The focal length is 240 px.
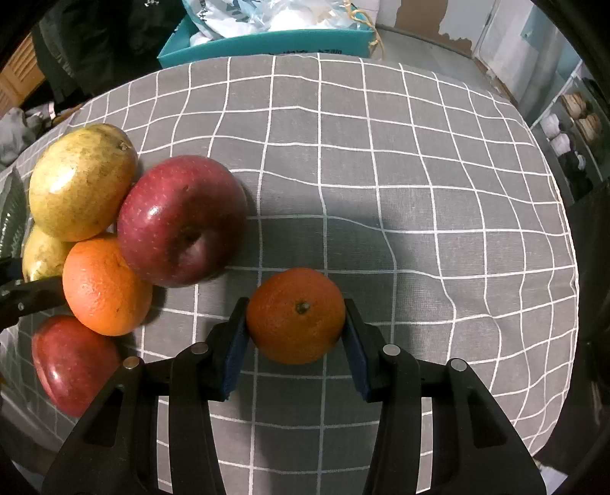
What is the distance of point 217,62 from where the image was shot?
15.7 cm

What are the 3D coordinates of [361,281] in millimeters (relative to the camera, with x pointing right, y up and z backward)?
(38, -20, -131)

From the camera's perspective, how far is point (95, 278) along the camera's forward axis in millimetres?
87

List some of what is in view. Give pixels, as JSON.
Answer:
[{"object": "teal cardboard box", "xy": [266, 41]}]

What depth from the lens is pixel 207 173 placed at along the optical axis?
9.9 centimetres

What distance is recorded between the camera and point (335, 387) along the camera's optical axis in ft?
0.384

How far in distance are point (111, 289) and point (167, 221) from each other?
5.3 centimetres

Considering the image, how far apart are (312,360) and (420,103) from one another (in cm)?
22.0

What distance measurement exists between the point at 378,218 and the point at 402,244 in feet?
0.076

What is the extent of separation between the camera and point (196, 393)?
0.177 feet

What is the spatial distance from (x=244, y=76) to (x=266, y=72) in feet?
0.065

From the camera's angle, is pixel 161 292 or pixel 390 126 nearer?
pixel 161 292

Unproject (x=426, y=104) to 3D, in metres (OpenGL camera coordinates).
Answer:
(0.121, 0.130, -0.162)

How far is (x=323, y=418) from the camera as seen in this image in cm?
10.9

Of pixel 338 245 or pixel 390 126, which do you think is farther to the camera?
pixel 390 126

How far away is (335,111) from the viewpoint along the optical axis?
0.164m

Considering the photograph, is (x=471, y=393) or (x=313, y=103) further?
(x=313, y=103)

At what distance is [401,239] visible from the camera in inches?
5.57
